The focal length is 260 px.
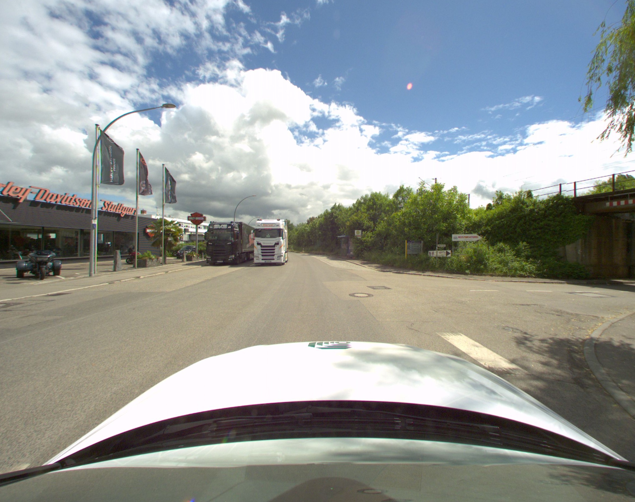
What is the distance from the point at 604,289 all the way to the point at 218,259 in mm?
24998

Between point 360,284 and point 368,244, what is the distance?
1796 centimetres

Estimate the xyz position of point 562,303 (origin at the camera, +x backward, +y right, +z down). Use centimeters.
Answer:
(-820, 796, 167)

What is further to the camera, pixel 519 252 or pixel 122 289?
pixel 519 252

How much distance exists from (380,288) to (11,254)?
29.5 meters

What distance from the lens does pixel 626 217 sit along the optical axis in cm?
1886

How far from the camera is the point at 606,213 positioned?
17864 millimetres

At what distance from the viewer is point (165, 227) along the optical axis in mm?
22509

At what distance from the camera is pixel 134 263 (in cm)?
2244

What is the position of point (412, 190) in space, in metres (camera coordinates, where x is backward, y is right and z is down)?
(-26.01, 9.79, -6.09)

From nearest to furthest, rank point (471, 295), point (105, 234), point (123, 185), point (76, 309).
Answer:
1. point (76, 309)
2. point (471, 295)
3. point (123, 185)
4. point (105, 234)

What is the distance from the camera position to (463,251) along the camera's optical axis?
1897 cm

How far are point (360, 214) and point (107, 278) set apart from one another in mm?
24522

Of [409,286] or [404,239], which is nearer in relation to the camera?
[409,286]

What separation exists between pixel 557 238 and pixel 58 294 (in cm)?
2756

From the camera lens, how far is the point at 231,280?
40.2 feet

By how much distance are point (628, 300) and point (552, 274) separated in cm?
779

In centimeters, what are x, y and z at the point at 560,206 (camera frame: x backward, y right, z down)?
(-1775, 1728, -315)

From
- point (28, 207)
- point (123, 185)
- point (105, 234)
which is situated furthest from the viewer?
point (105, 234)

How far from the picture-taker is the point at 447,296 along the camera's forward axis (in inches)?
334

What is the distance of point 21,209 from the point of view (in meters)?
17.1

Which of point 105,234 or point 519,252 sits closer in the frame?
point 519,252

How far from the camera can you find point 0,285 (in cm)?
1040
